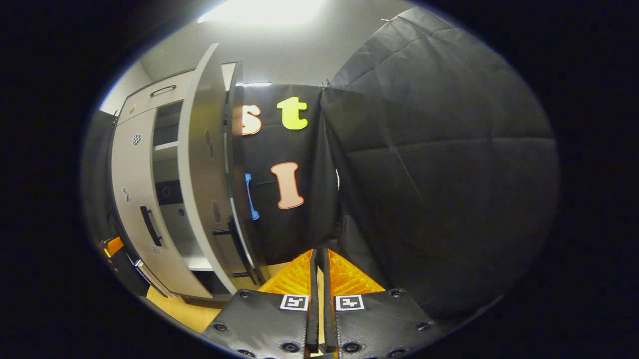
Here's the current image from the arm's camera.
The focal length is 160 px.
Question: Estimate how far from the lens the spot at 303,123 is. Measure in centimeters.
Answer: Roughly 96.6 cm.

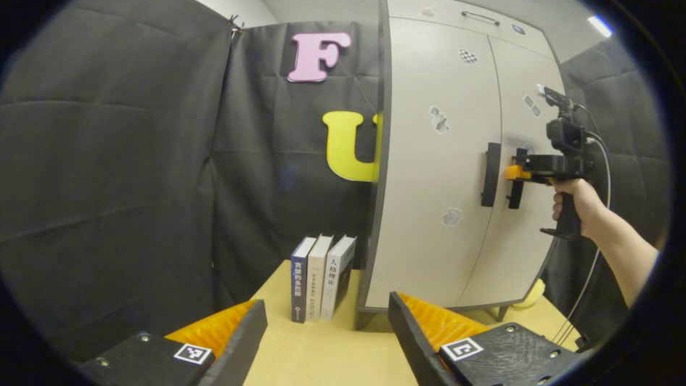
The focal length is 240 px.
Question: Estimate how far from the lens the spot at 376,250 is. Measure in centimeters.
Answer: Roughly 53.4 cm.

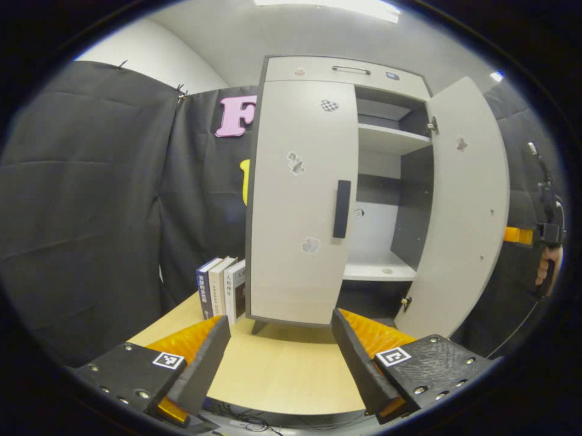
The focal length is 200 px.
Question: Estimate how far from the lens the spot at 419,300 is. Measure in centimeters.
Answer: Roughly 43.8 cm.

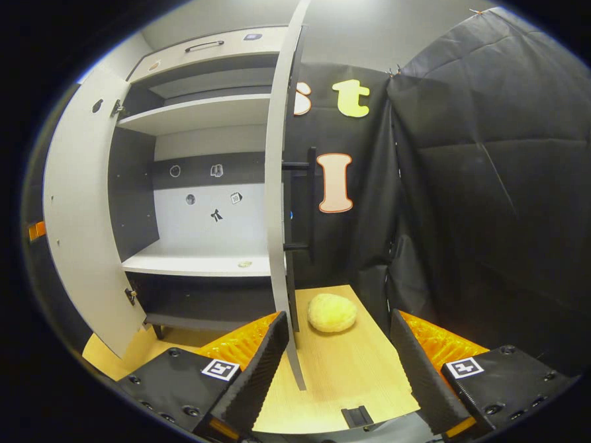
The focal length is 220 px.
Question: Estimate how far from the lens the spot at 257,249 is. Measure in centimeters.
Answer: Roughly 68.7 cm.

